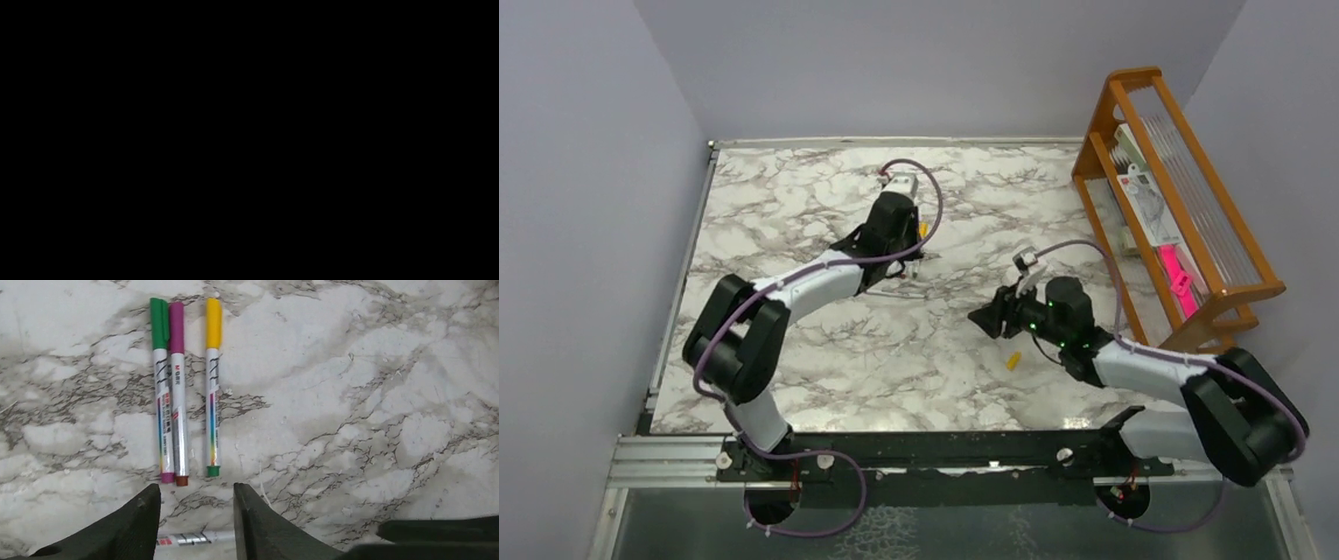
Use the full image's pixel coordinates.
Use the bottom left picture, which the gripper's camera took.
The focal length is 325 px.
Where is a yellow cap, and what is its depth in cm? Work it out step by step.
Pixel: (213, 322)
Opposite edges: (214, 298), (214, 348)
Size in the image = 348 - 298 = 50 px
Physical size ≈ 4.1 cm
Depth = focal length * physical size / size in the image = 325 * 4.1 / 50 = 26.6 cm
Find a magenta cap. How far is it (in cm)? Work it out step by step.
Pixel: (176, 319)
Opposite edges: (176, 301), (176, 352)
Size in the image = 352 - 301 = 51 px
Physical size ≈ 4.0 cm
Depth = focal length * physical size / size in the image = 325 * 4.0 / 51 = 25.5 cm
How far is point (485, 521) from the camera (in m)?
0.170
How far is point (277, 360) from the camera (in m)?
0.280
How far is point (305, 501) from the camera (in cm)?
27.2
